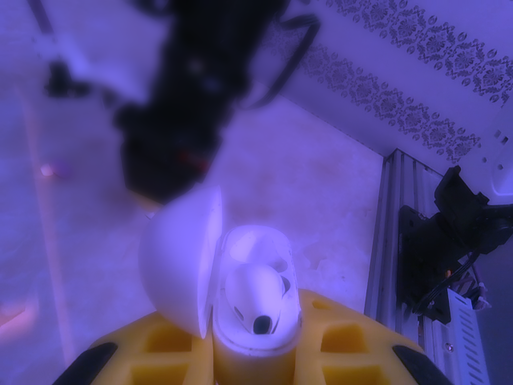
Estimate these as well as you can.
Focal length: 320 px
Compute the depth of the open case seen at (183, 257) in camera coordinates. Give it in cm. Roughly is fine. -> 6 cm.
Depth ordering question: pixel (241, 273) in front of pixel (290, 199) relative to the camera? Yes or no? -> Yes.
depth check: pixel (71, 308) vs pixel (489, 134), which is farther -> Pixel (489, 134).
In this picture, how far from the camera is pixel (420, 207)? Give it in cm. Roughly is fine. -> 56 cm.
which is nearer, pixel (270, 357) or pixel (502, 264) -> Pixel (270, 357).
